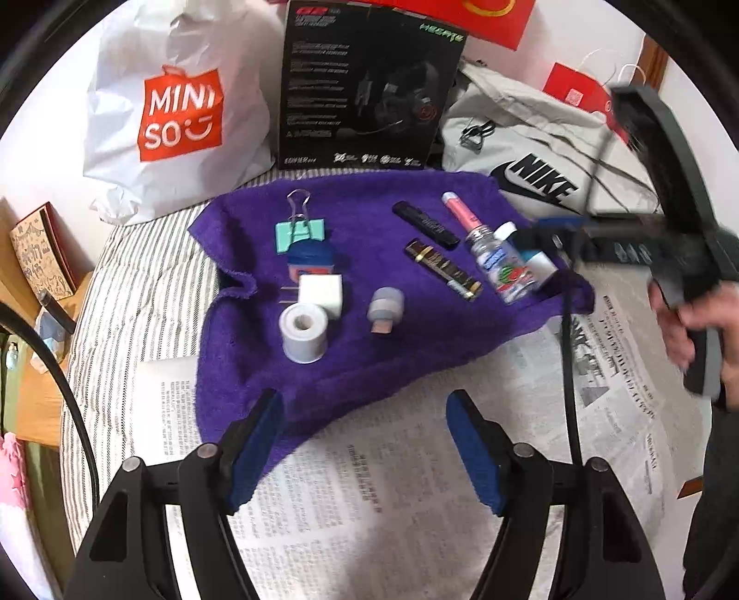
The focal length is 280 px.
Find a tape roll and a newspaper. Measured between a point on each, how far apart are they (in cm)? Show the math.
Tape roll: pixel (304, 323), depth ≈ 17.9 cm
Newspaper: pixel (373, 509), depth ≈ 14.6 cm
Offset in the image plane ≈ 12.2 cm
Depth offset = 17.9 − 14.6 = 3.3 cm
Straight-line distance = √(offset in the image plane² + depth offset²) = √(12.2² + 3.3²) = 12.6 cm
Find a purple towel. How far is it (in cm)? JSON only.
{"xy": [442, 332], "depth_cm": 22.0}
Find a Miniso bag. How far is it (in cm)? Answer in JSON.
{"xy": [178, 115], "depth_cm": 15.6}
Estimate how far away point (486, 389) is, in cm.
20.4
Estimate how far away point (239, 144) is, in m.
0.24
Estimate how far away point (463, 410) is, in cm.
9.5
